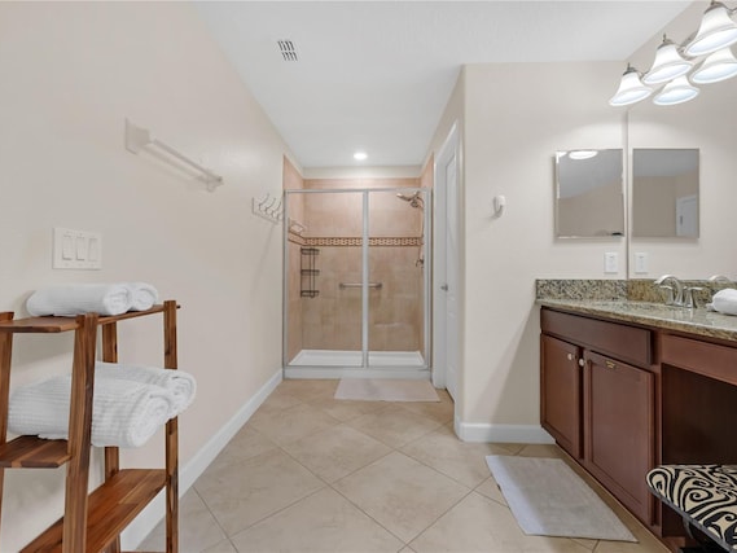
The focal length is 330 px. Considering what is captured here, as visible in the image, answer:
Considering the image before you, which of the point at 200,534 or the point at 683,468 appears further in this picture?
the point at 200,534

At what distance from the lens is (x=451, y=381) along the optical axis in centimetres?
286

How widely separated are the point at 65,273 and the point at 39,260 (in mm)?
90

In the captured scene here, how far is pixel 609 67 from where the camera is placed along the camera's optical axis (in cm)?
210

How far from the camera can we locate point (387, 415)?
2485 mm

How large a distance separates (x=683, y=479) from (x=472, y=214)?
4.99ft

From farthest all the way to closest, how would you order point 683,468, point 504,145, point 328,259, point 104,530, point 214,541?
point 328,259, point 504,145, point 214,541, point 683,468, point 104,530

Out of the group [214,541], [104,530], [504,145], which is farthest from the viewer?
[504,145]

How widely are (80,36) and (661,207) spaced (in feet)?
8.88

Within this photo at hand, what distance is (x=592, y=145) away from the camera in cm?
210

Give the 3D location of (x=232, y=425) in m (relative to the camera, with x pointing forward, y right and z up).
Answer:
(2.09, -0.86, -0.94)

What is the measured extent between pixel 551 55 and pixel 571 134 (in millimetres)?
482

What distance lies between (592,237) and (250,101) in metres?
2.50

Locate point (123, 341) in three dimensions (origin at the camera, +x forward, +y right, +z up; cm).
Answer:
(121, -90, -24)

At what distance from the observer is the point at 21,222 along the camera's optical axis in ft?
2.75

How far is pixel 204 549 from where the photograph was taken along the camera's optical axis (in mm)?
1236

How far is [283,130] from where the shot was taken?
3.10 meters

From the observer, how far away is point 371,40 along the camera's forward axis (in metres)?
1.89

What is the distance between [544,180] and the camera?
2.10 metres

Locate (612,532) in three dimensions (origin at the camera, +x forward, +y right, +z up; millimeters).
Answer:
(1352, 977, -1030)

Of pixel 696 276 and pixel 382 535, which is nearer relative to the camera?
pixel 382 535

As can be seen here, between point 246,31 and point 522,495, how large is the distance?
2.75m

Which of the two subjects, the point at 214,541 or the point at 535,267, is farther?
the point at 535,267
